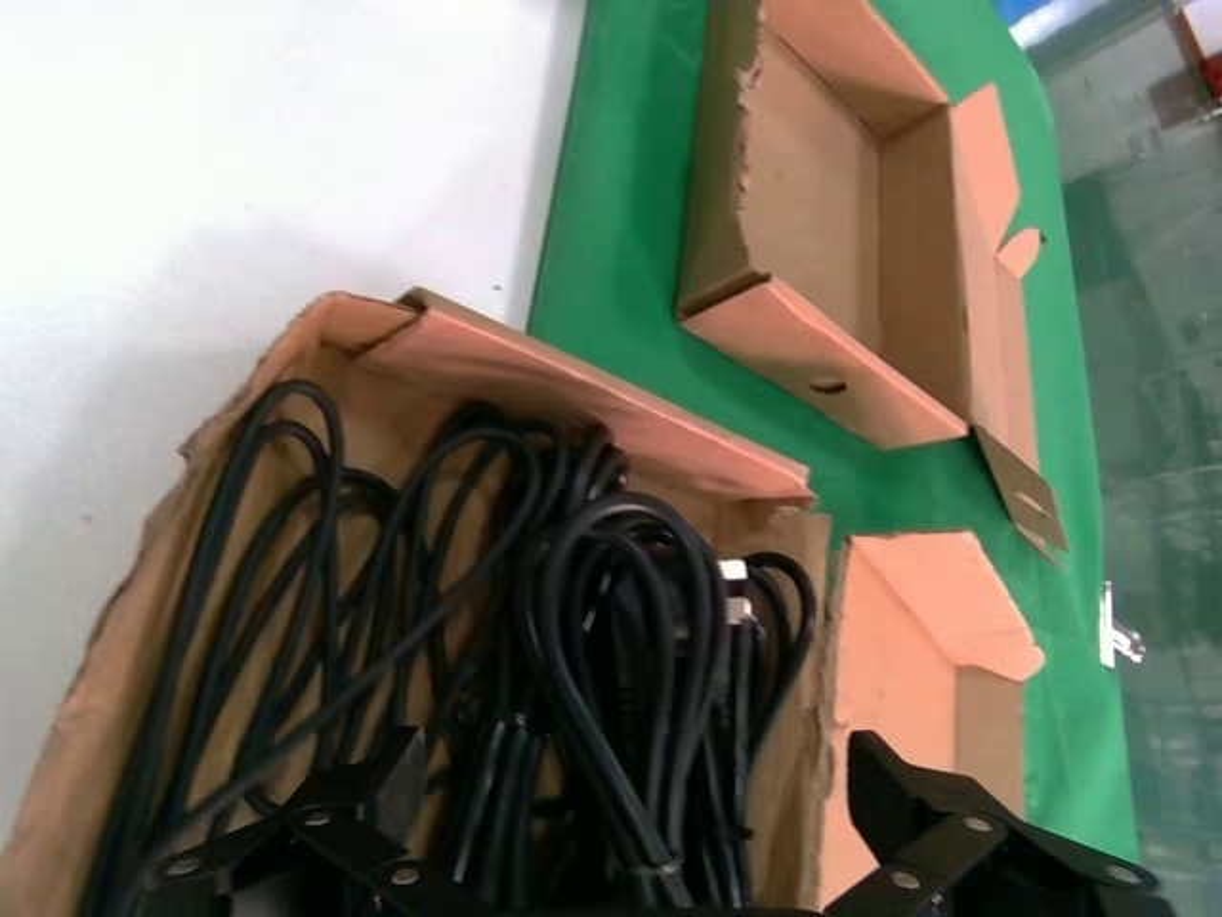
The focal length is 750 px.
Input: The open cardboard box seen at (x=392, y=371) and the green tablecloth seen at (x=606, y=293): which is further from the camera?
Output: green tablecloth
